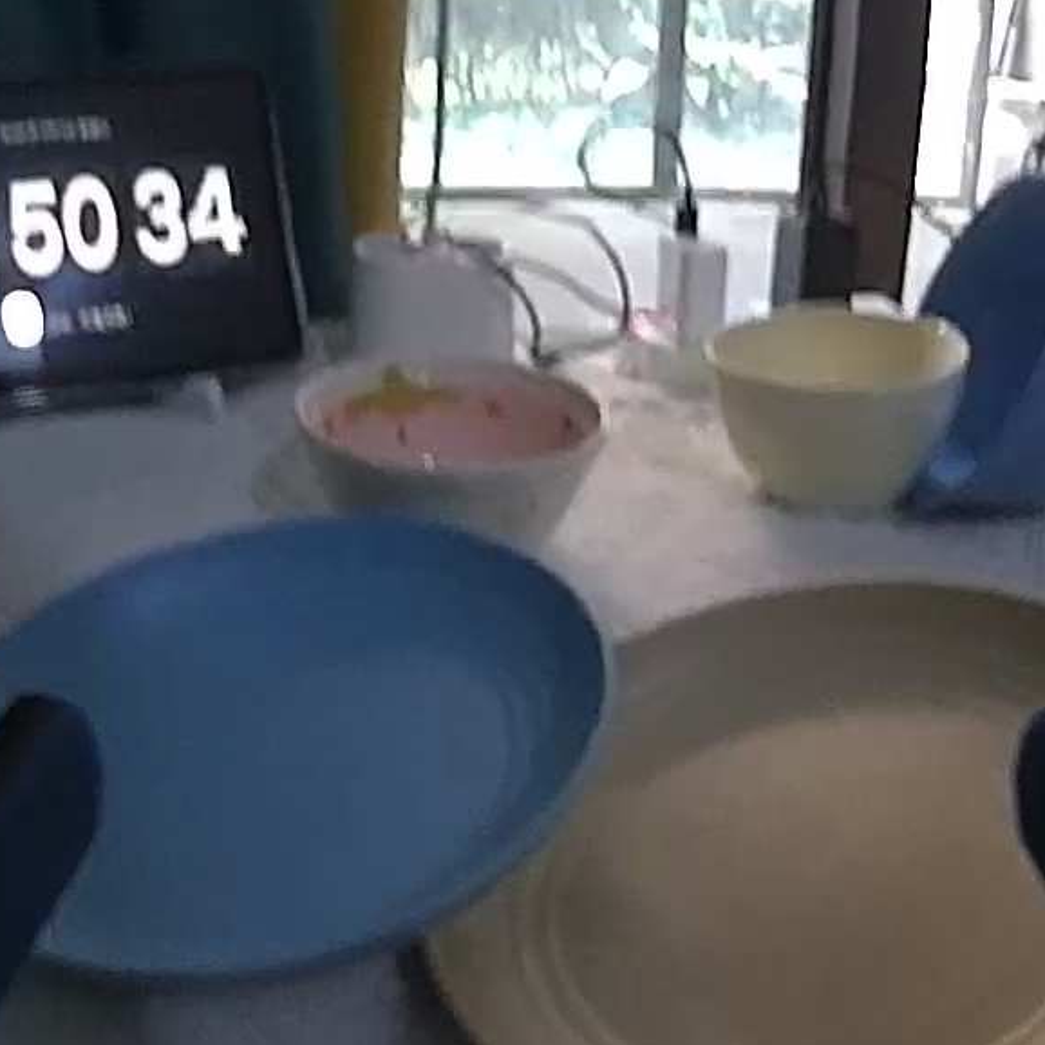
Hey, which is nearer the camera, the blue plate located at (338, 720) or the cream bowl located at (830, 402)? The blue plate.
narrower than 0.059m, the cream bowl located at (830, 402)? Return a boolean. False
